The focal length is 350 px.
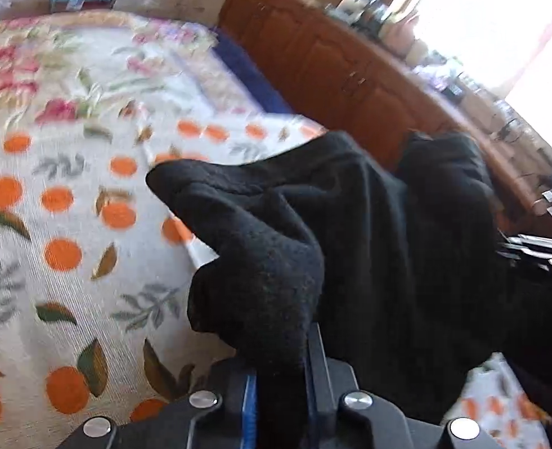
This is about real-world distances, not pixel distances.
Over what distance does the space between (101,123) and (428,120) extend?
116.3 centimetres

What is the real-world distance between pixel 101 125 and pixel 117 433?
0.712ft

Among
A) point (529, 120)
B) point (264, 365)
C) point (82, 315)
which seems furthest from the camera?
point (529, 120)

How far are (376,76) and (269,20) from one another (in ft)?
2.34

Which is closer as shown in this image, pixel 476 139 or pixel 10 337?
pixel 10 337

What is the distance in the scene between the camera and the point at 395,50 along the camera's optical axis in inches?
54.91

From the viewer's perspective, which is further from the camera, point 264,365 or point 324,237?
point 324,237

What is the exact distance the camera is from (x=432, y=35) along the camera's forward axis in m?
1.38

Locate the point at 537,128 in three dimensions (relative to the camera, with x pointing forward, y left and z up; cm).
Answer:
(118.1, -116.9, 45.5)

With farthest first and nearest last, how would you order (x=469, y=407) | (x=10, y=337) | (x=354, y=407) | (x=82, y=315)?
1. (x=469, y=407)
2. (x=82, y=315)
3. (x=10, y=337)
4. (x=354, y=407)

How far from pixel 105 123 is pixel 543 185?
1431 mm

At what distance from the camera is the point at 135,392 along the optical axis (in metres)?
0.12

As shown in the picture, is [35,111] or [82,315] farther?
[35,111]

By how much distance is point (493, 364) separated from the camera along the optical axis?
242 mm

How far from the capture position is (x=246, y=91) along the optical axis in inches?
38.06

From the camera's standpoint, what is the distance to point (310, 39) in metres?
1.41

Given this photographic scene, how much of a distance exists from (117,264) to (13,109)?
2.087 ft

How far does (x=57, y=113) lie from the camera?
0.57 meters

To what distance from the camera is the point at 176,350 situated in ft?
0.48

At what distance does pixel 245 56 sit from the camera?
115.0 centimetres

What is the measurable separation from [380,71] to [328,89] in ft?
0.86

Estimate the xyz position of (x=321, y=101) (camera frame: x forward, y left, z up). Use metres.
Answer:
(1.440, -0.195, 0.541)

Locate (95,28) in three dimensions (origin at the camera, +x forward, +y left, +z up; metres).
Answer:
(0.852, 0.567, 0.629)
